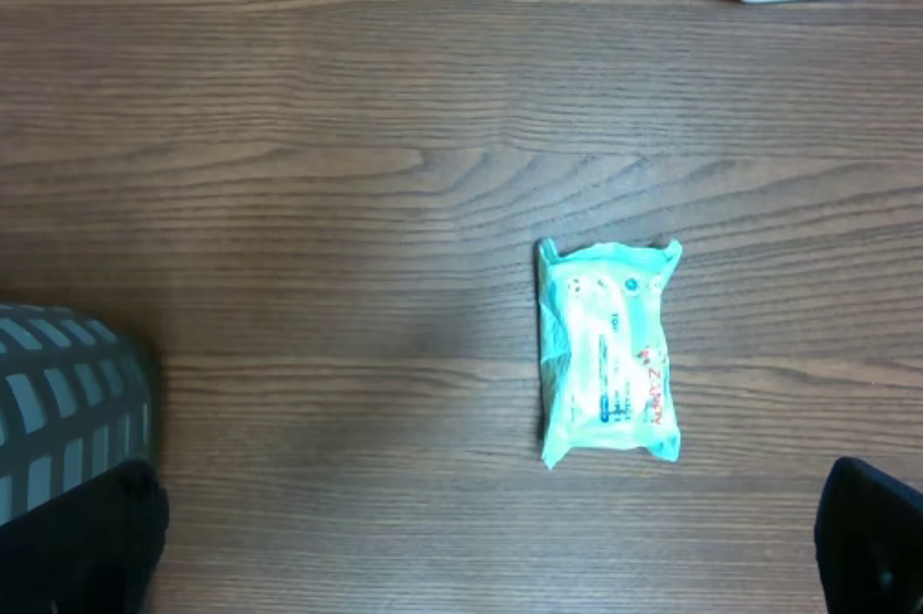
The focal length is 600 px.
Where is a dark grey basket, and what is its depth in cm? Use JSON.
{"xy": [10, 405], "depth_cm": 19.2}
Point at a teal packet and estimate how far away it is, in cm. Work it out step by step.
Pixel: (603, 341)
Edge pixels: (607, 448), (609, 244)
Span in pixels = sqrt((609 - 607)^2 + (448 - 244)^2) = 204 px
Physical span ≈ 11.5 cm
Distance from the camera = focal length * physical span / span in pixels = 600 * 11.5 / 204 = 33.8 cm
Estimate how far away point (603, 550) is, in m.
0.36
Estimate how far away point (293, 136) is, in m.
0.35
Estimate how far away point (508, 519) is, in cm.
35.7
